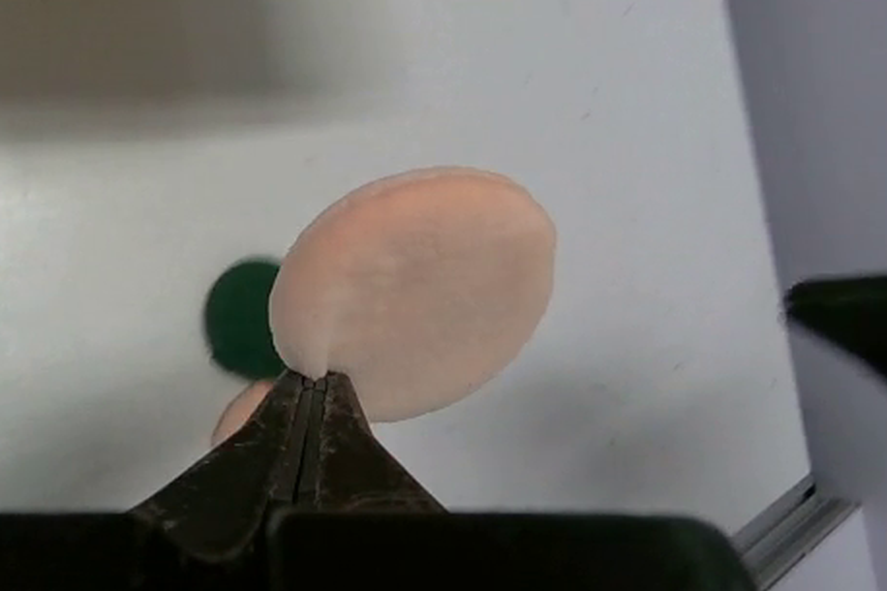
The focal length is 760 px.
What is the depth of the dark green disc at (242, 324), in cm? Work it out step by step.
Real span ≈ 4.7 cm
Endpoints: (239, 263), (245, 377)
Span in pixels = √((245 − 239)² + (377 − 263)²) = 114 px
Depth = focal length × real span ÷ span in pixels = 760 × 4.7 ÷ 114 = 31.3 cm
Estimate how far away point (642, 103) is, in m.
0.486
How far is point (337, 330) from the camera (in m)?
0.140
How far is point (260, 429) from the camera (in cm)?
10.9
